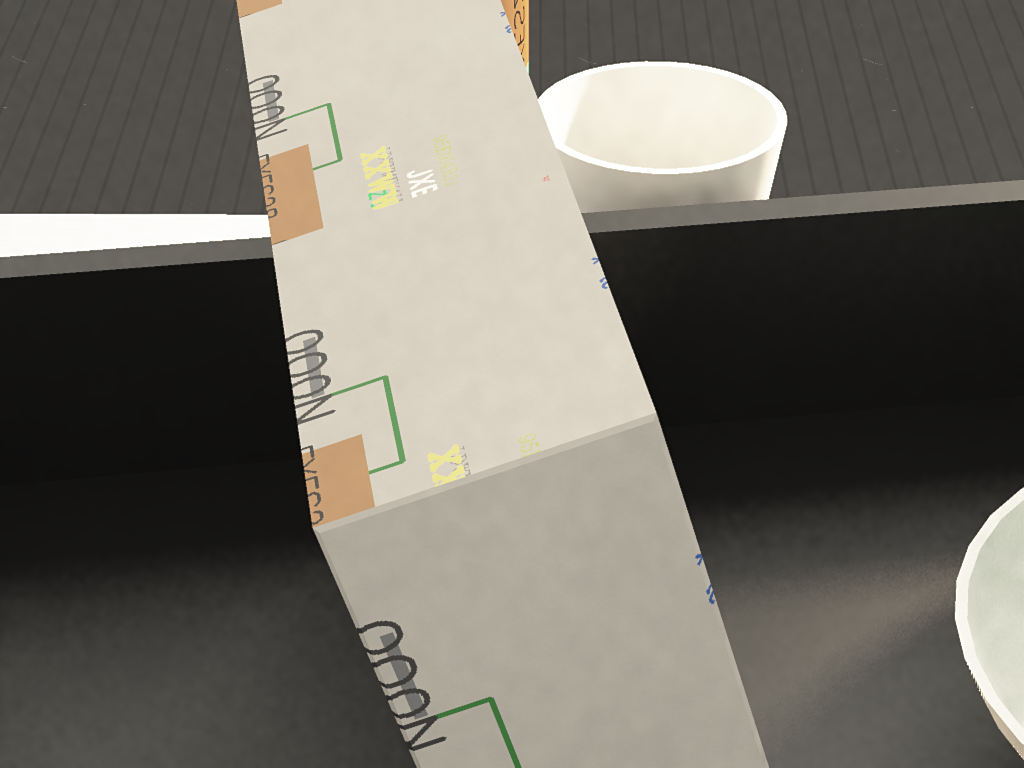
The spot at pixel x=779, y=183 lies at roughly 2.660 m from the camera.
Behind the spot at pixel x=627, y=161, at a greater camera distance, sits the spot at pixel x=60, y=207, by 1.799 m.
The distance from the camera to the spot at pixel x=693, y=13 is 3.055 m.
